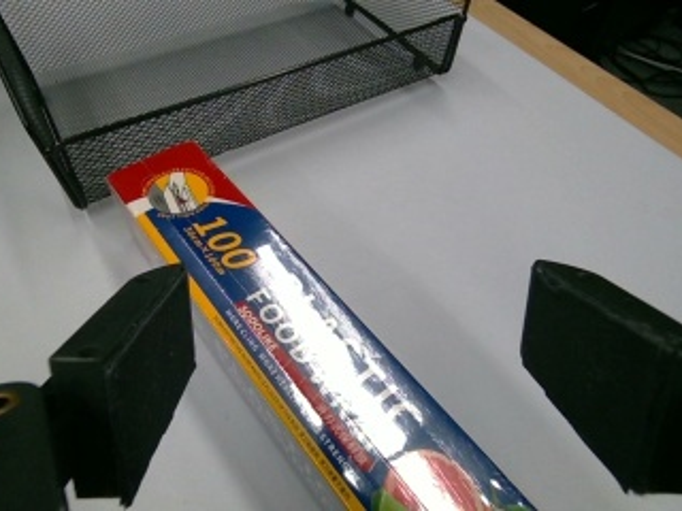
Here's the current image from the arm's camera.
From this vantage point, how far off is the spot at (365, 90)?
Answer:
0.351 meters from the camera.
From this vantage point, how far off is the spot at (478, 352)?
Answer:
0.256 meters from the camera.
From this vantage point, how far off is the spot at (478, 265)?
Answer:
0.290 meters from the camera.
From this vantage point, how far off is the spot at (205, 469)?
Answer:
0.212 meters from the camera.
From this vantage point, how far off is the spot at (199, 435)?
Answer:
0.220 meters from the camera.
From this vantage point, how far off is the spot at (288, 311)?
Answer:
0.197 meters from the camera.
